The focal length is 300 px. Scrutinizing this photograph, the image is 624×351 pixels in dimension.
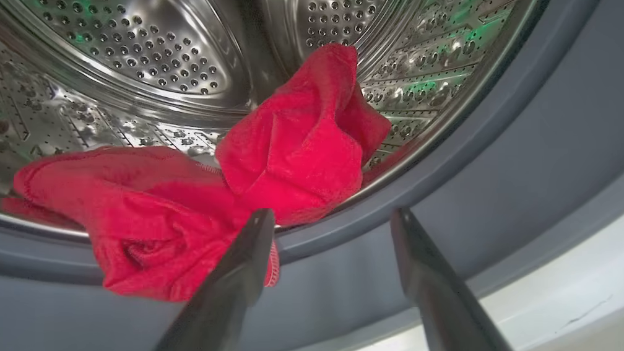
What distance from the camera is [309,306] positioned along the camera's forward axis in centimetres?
14.0

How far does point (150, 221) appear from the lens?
0.151m

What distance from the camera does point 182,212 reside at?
15.1 centimetres

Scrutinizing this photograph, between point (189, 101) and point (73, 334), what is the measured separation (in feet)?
1.155

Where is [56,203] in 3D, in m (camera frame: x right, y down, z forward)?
(-0.137, 0.015, 0.165)

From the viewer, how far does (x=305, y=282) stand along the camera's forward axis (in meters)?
0.148

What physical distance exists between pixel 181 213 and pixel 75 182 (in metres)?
0.065

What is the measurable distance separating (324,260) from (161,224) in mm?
82

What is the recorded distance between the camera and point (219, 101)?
0.454 metres

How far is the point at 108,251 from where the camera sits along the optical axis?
5.82 inches

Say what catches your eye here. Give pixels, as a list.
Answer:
- red clothes (282,154)
- grey gasket (523,167)

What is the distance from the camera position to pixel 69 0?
1.097 ft

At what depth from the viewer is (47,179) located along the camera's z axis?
0.170 meters

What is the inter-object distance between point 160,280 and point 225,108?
1.147 feet

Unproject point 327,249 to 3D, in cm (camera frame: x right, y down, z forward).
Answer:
(0.8, 3.9, 15.5)
